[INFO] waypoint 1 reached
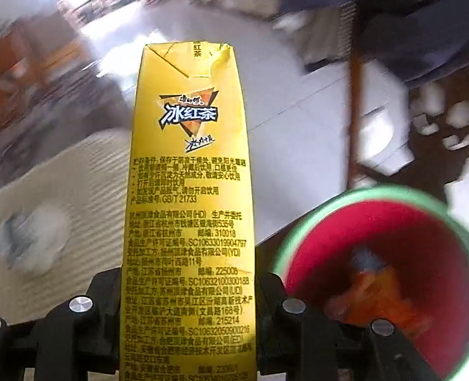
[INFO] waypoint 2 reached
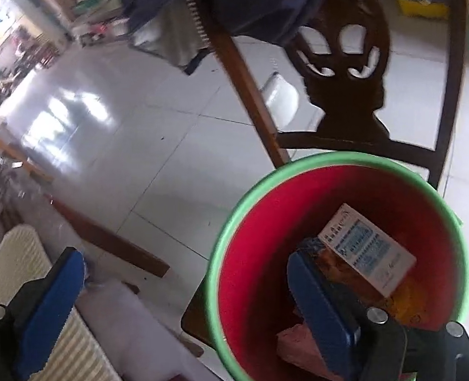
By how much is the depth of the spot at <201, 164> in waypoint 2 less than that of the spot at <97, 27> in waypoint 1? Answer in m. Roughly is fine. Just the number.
2.62
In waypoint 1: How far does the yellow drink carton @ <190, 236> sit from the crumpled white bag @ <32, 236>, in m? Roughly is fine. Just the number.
0.28
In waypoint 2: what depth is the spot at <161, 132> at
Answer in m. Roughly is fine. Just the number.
1.59
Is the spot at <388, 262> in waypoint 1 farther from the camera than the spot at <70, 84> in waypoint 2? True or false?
false
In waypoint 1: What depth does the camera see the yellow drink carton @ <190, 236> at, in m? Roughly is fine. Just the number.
0.08
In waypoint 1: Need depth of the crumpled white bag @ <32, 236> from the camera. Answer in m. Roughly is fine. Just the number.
0.27
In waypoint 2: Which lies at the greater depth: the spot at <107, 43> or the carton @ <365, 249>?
spot at <107, 43>
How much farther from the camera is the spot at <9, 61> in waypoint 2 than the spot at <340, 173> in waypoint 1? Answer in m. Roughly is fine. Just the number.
2.37
